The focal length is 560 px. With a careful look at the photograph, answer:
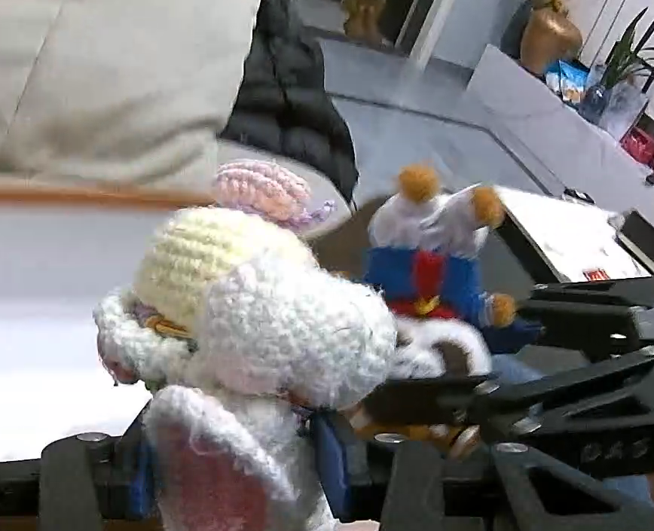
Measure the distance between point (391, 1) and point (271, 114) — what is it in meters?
2.556

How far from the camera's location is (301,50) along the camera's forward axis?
821mm

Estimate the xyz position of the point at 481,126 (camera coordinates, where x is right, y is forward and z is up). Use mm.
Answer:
(735, 2504, 645)

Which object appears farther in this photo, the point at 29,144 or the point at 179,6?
the point at 179,6

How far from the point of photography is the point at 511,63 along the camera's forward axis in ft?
8.211

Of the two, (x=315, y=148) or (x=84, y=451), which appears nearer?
(x=84, y=451)

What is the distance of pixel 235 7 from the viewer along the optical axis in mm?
651

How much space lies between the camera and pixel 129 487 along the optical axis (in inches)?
3.58

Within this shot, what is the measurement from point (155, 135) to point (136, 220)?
20.9 centimetres

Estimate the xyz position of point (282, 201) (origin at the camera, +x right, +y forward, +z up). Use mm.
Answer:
(-12, 156, 18)

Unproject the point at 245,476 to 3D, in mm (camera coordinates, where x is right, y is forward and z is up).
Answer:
(-16, 111, -44)

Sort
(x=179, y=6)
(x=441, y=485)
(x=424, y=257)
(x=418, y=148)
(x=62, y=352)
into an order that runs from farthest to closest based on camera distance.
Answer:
(x=418, y=148) → (x=179, y=6) → (x=62, y=352) → (x=424, y=257) → (x=441, y=485)

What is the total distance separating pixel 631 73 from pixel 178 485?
260.2 cm

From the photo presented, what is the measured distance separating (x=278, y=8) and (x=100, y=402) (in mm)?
660

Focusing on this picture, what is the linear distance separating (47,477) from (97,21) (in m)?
0.570

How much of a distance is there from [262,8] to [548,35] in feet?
6.735

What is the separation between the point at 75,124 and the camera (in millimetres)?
506

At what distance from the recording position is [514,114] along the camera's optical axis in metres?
2.524

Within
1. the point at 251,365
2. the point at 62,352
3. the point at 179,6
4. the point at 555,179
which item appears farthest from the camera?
the point at 555,179

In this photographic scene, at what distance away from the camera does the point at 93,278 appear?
1.295ft

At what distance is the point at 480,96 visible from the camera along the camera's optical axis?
2.705 m

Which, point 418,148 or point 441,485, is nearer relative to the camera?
point 441,485

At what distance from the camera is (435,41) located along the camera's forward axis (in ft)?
9.331
